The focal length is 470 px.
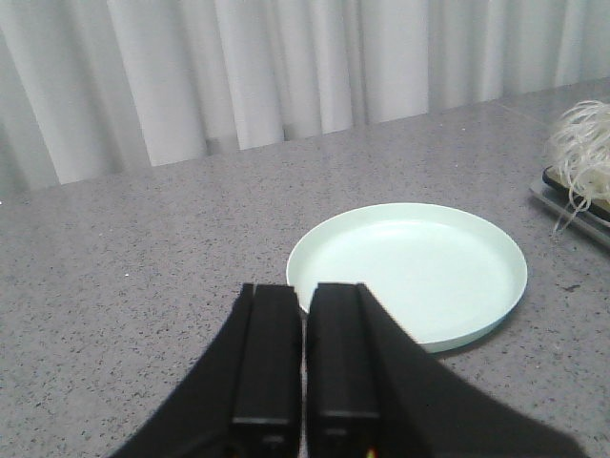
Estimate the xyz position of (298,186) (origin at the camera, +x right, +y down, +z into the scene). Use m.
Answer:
(-0.009, -0.026, 0.567)

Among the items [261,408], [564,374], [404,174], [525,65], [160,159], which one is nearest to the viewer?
[261,408]

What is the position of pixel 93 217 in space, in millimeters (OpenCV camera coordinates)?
(-256, 11, 567)

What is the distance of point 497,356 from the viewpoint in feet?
0.988

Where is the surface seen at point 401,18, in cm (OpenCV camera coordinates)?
(13.7, -27.0, 67.1)

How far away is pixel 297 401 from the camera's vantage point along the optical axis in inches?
3.04

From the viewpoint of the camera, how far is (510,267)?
14.18 inches

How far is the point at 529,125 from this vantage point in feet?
2.118

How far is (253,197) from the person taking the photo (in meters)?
0.560

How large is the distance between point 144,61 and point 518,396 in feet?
1.883

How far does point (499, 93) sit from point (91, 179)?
25.56 inches

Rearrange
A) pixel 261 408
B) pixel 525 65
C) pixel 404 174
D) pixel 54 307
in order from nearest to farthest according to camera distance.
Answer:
1. pixel 261 408
2. pixel 54 307
3. pixel 404 174
4. pixel 525 65

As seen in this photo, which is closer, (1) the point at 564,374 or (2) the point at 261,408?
(2) the point at 261,408

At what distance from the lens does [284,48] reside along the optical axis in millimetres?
691

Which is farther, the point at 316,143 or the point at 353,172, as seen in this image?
the point at 316,143

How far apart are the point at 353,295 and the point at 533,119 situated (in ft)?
2.126

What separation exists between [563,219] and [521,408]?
21.9 cm

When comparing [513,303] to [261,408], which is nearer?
[261,408]

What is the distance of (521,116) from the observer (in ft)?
2.230

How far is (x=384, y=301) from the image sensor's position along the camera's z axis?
1.172 ft

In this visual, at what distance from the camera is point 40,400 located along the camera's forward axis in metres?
0.320

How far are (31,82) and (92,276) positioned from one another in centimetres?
31.5

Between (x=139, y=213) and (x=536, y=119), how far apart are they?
1.794ft
